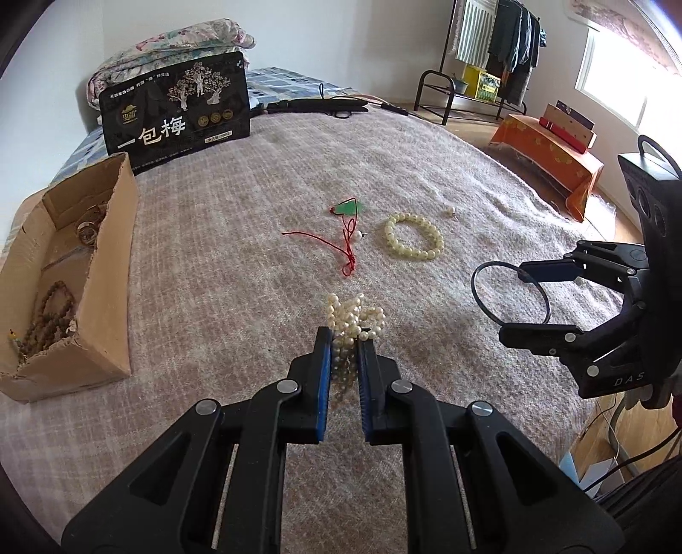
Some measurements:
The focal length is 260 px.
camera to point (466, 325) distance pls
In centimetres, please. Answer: Somewhere near 18.2 cm.
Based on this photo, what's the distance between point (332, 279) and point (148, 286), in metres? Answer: About 0.154 m apart.
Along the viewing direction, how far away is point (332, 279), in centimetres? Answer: Somewhere near 19.8 cm.
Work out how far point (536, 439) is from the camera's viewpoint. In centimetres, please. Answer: Roughly 11.9 cm from the viewpoint.
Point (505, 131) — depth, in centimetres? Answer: Depth: 126.7 cm.
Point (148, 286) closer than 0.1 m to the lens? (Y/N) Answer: N
